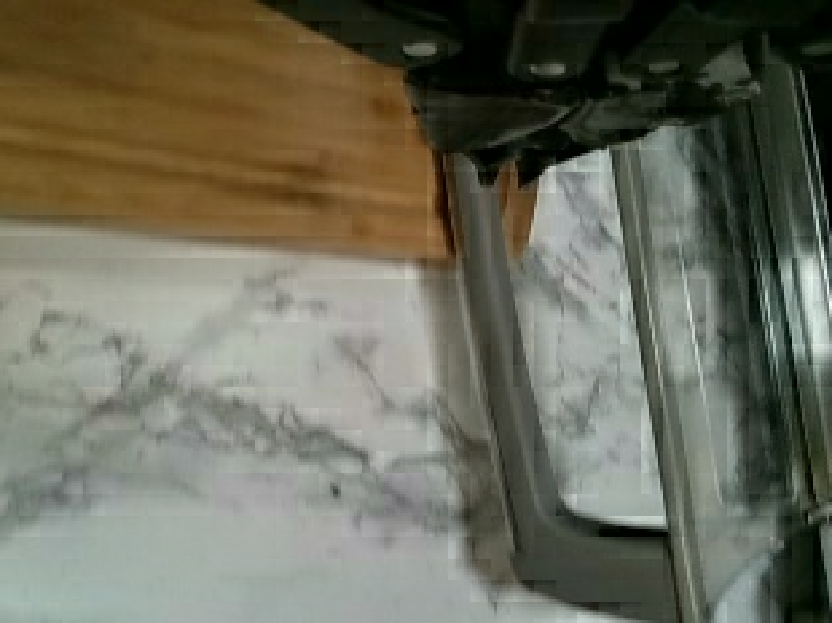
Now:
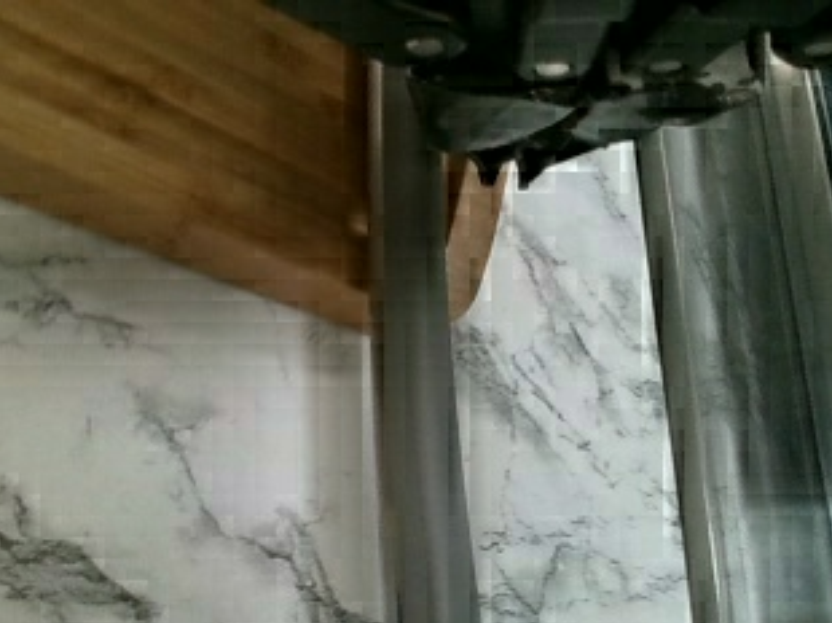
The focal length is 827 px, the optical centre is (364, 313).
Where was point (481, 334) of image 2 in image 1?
[534, 249]
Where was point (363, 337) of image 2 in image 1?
[457, 272]
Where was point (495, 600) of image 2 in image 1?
[559, 417]
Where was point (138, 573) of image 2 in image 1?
[358, 435]
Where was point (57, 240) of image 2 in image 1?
[278, 262]
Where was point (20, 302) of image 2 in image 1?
[268, 304]
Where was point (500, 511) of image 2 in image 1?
[557, 362]
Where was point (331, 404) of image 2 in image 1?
[443, 319]
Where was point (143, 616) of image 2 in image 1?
[365, 457]
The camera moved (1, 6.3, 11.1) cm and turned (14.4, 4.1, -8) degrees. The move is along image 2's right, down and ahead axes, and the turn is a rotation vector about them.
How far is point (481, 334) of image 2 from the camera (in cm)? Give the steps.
Same point in image 1: (534, 249)
Lens distortion: small
Without the rotation = (534, 249) rotated by (-14.4, -4.1, 8) degrees = (468, 478)
Disparity in y = 478 - 334 = 144 px
Pixels from centre = 478 - 313 = 165 px
Depth = (focal length · move down - pixels from centre · move ahead) / disparity = (827 · 6.3 - 165 · 11.1) / 144 = (5210.1 - 1831.5) / 144 = 3378.6 / 144 = 23.5 cm
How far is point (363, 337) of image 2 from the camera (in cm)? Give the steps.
Same point in image 1: (457, 272)
Lens distortion: small
Without the rotation = (457, 272) rotated by (-14.4, -4.1, 8) degrees = (389, 491)
Disparity in y = 491 - 337 = 154 px
Pixels from centre = 491 - 313 = 178 px
Depth = (focal length · move down - pixels from centre · move ahead) / disparity = (827 · 6.3 - 178 · 11.1) / 154 = (5210.1 - 1975.8) / 154 = 3234.3 / 154 = 21.0 cm
